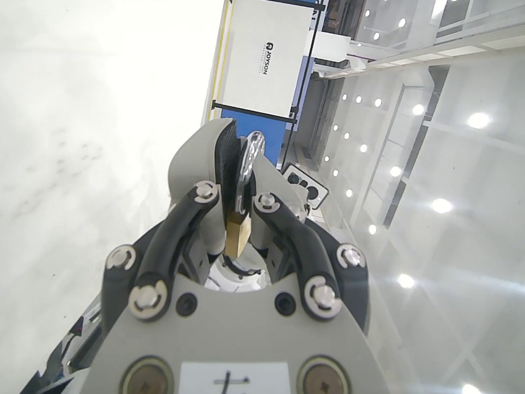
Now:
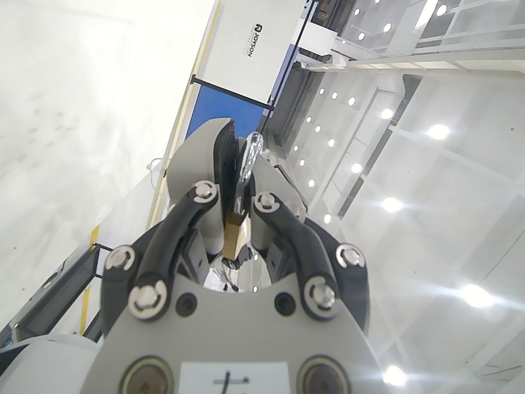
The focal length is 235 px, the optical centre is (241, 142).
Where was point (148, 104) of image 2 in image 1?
[167, 130]
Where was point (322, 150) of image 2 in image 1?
[355, 157]
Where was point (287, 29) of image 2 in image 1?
[298, 42]
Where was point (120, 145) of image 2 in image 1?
[144, 170]
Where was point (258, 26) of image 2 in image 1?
[269, 44]
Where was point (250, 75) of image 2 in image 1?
[268, 92]
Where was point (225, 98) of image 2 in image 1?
[247, 117]
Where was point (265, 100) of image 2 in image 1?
[286, 114]
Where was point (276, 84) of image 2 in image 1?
[295, 97]
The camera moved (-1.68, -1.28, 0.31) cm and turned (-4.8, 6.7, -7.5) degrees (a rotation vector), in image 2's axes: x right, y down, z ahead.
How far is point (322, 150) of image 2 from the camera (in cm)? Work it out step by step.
Same point in image 1: (355, 157)
Lens distortion: small
With the camera's turn undone = (355, 157) rotated by (4.8, -6.7, 7.5) degrees = (321, 149)
Parallax in x = 321 − 322 = -1 px, too small to triangulate
Estimated depth ≈ 989.6 cm
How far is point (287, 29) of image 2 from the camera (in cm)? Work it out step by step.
Same point in image 1: (298, 42)
Lens distortion: small
With the camera's turn undone = (298, 42) rotated by (4.8, -6.7, 7.5) degrees = (285, 27)
Parallax in x = 285 − 287 = -2 px, too small to triangulate
Estimated depth ≈ 277.0 cm
